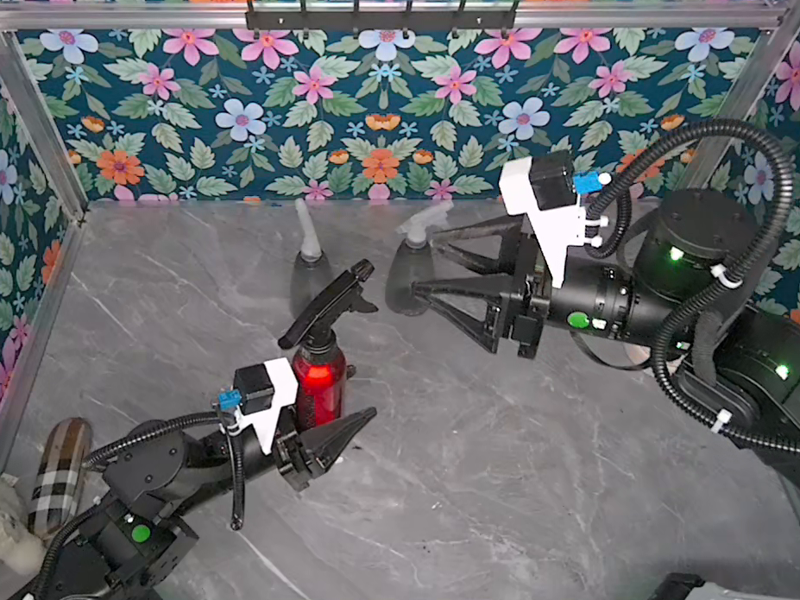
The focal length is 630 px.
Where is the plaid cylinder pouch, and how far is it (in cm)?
(57, 489), 84.8 cm
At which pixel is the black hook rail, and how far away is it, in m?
(303, 21), 0.934 m
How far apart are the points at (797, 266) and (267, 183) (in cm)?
90.4
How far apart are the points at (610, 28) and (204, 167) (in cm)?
73.9
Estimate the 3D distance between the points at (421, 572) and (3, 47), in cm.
97.7
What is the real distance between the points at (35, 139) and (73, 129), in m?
0.065
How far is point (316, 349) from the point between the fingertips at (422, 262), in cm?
11.2
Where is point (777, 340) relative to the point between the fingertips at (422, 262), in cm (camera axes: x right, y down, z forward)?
22.6, 5.3, -9.5
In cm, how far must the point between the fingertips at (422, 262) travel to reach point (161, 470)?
26.9
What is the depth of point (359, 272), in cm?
49.6
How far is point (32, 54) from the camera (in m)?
1.018
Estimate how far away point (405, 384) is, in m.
0.989
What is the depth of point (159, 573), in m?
0.561
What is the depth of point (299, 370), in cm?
53.5
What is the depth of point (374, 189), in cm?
124.3
